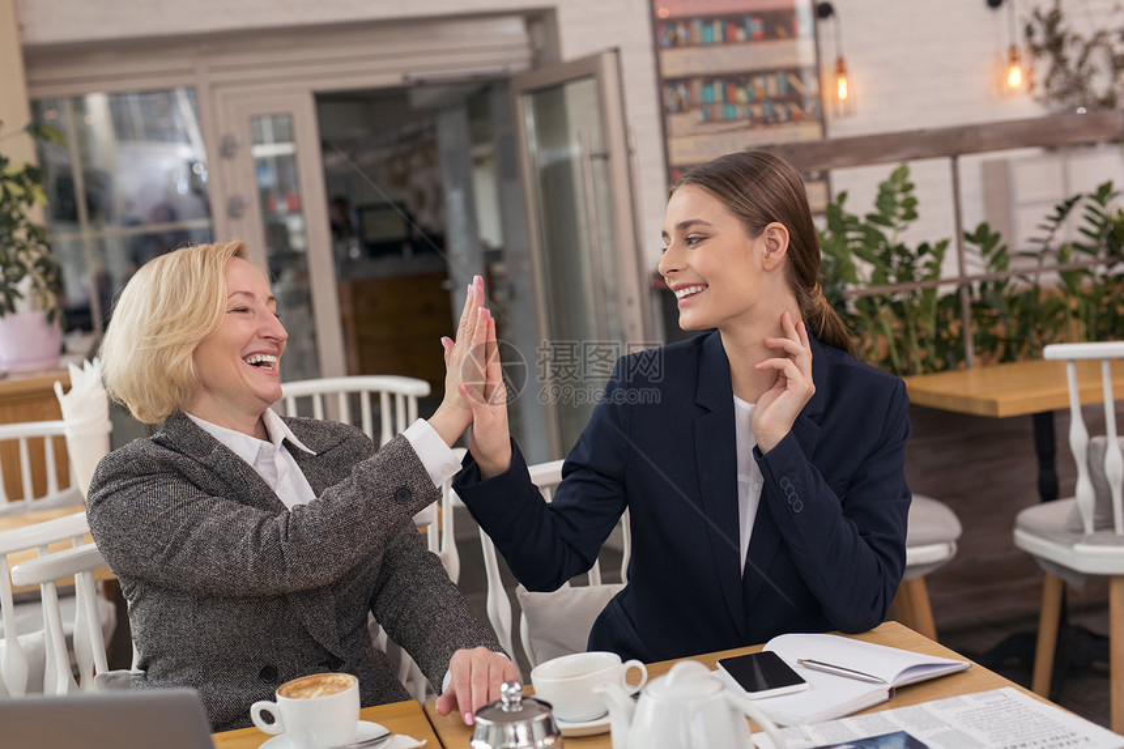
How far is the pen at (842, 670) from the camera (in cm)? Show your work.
Opposite edges: (796, 661), (887, 682)
Physical size across the view ≈ 9.4 cm
Size in the image = √((887 - 796)² + (682 - 661)²) = 93 px
Focal length ≈ 1110 px
Depth = focal length × physical size / size in the image = 1110 × 9.4 / 93 = 112.2 cm
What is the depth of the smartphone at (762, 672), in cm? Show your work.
Opposite edges: (717, 662), (808, 686)
Physical size across the view ≈ 9.5 cm
Size in the image = √((808 - 717)² + (686 - 662)²) = 94 px
Depth = focal length × physical size / size in the image = 1110 × 9.5 / 94 = 112.2 cm
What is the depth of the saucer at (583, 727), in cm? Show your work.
Opposite edges: (558, 728), (610, 723)
Physical size across the view ≈ 4.9 cm
Size in the image = √((610 - 558)² + (728 - 723)²) = 52 px
Depth = focal length × physical size / size in the image = 1110 × 4.9 / 52 = 104.6 cm
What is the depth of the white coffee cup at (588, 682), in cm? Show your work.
Opposite edges: (534, 695), (647, 673)
Physical size across the view ≈ 10.9 cm
Size in the image = √((647 - 534)² + (695 - 673)²) = 115 px
Depth = focal length × physical size / size in the image = 1110 × 10.9 / 115 = 105.2 cm
